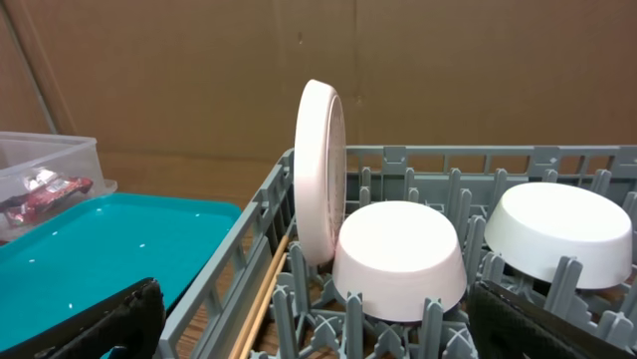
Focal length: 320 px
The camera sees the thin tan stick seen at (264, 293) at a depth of 31 centimeters.
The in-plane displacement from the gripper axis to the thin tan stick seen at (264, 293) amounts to 5 centimeters left and 16 centimeters down.
